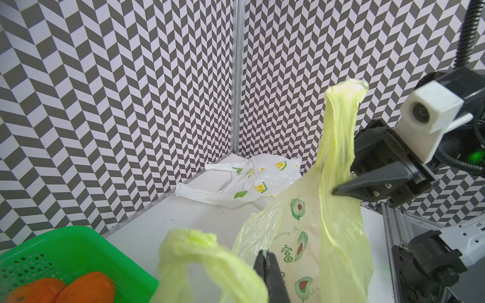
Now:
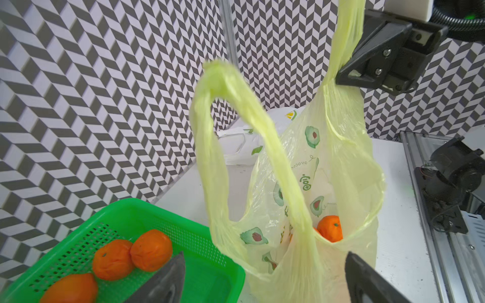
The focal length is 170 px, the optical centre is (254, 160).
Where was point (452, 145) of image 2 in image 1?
[431, 237]
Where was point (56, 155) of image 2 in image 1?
[10, 164]
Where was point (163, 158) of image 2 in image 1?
[138, 182]
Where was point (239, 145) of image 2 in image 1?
[224, 183]
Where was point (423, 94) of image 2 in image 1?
hidden
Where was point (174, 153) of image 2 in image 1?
[153, 178]
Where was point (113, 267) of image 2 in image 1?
out of view
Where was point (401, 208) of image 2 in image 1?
[376, 291]
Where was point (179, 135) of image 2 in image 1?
[163, 161]
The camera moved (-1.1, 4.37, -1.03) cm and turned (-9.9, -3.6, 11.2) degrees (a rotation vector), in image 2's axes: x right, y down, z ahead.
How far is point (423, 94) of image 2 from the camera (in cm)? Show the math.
In image 1: hidden, so can't triangulate
Depth by eye: about 55.3 cm
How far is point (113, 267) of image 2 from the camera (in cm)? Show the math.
In image 1: out of view, so can't triangulate
Depth by eye: about 33.1 cm
